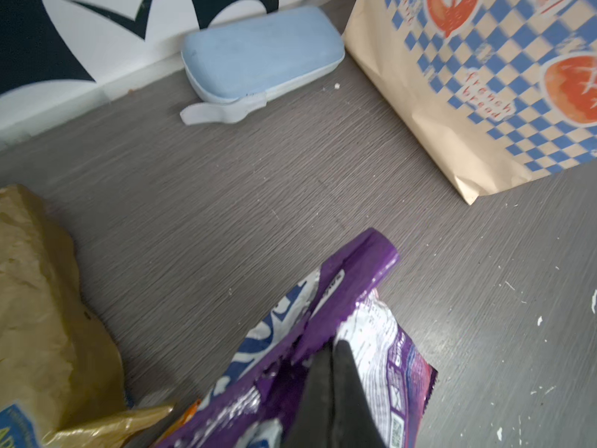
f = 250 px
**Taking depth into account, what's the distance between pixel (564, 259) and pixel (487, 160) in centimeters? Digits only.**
23

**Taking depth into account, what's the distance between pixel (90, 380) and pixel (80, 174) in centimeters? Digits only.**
17

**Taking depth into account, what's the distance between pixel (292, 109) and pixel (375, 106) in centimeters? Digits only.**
11

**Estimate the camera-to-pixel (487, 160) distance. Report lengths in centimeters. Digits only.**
24

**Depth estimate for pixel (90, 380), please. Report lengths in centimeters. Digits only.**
18

